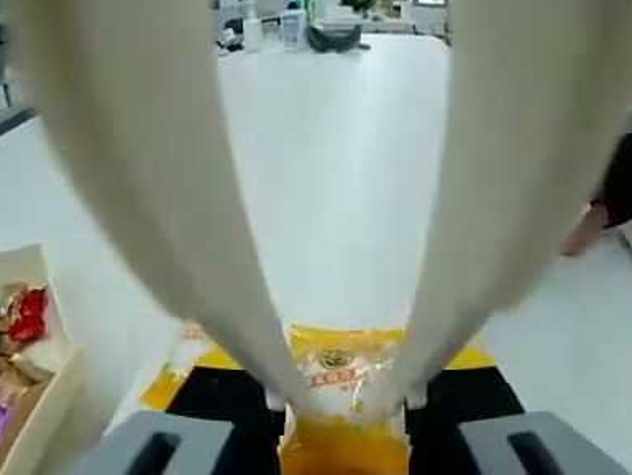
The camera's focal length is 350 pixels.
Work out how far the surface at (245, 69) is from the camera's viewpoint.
About 77.3 cm.
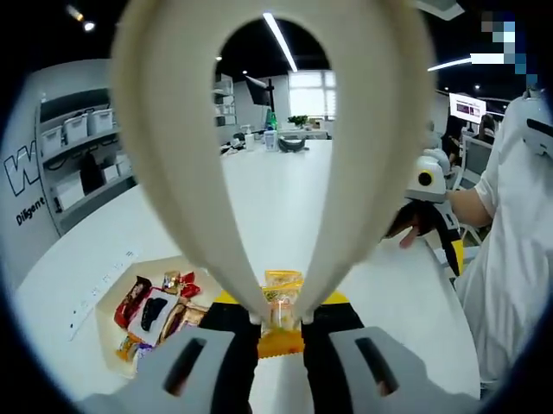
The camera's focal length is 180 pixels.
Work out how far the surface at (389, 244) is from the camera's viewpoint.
About 27.8 cm.
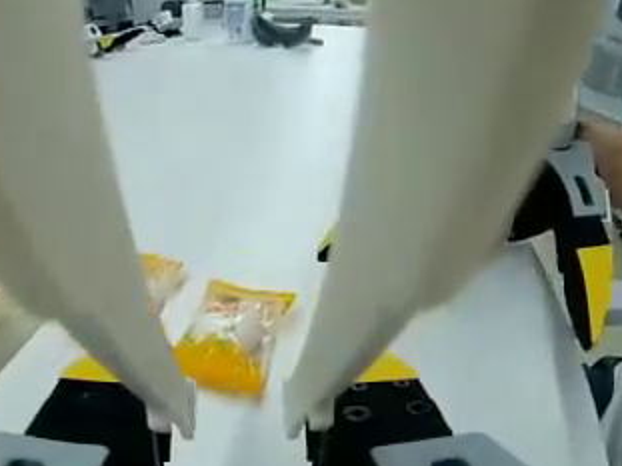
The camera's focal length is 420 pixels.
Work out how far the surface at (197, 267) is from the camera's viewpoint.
About 26.7 cm.
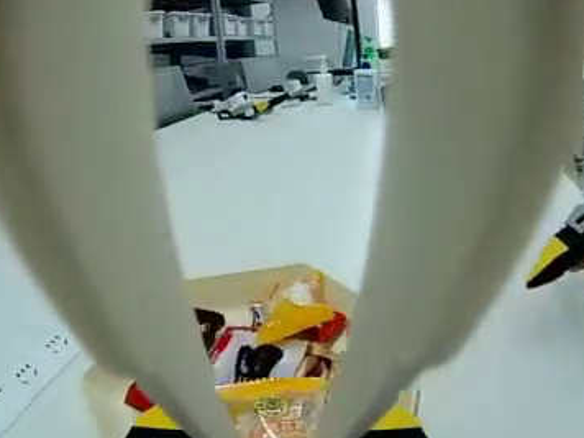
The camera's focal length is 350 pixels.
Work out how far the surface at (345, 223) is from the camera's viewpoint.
About 40.2 cm.
